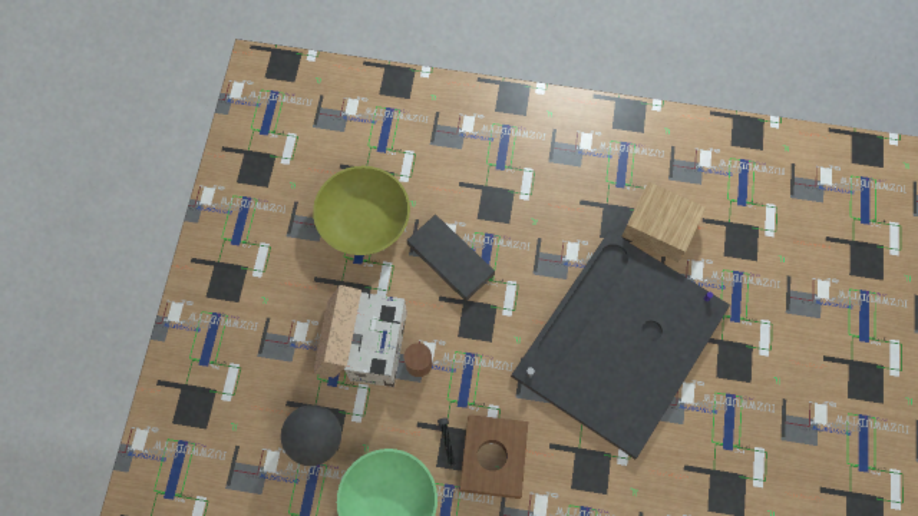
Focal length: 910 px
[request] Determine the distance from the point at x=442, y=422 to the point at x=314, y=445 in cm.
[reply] 14.9
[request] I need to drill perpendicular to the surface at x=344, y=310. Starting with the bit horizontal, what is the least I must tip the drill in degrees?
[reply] 72
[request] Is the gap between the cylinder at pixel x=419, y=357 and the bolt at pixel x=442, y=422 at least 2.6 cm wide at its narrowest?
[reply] Yes
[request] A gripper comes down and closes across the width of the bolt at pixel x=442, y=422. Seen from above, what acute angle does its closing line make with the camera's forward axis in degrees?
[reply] 78
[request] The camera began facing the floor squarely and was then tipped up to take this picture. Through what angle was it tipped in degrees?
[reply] 20
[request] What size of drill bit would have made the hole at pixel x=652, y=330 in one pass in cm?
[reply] 2.5
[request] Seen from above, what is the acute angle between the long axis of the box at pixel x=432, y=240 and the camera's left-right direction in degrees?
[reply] 46
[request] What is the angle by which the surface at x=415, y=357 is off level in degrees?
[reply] 1
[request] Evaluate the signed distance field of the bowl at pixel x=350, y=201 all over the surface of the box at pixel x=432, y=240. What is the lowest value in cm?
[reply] 1.1
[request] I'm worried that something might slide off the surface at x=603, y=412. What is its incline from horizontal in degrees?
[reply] 0
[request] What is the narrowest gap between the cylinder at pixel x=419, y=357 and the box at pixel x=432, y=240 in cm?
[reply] 7.8
